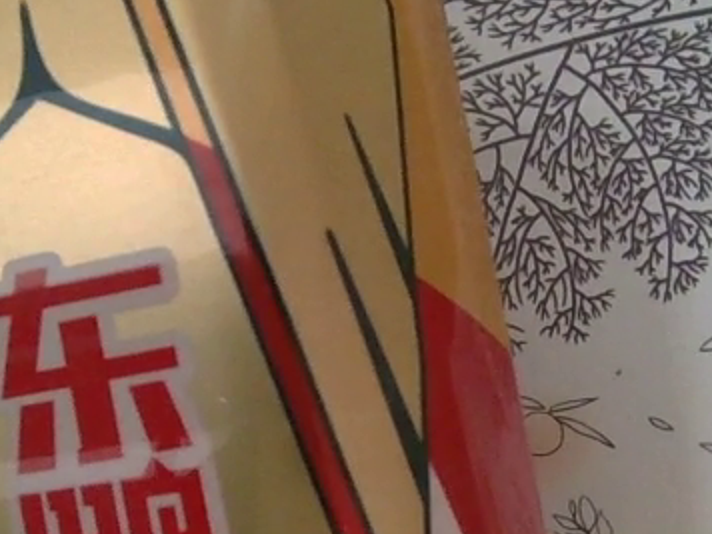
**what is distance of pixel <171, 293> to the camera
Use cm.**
Close to 6 cm.

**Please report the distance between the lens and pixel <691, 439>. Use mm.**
Approximately 114 mm.

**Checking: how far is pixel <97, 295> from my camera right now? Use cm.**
6 cm from the camera.

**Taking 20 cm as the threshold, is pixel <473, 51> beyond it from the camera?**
No.

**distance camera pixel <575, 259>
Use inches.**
5 in.

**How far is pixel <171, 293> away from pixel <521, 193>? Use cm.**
Estimated: 7 cm.

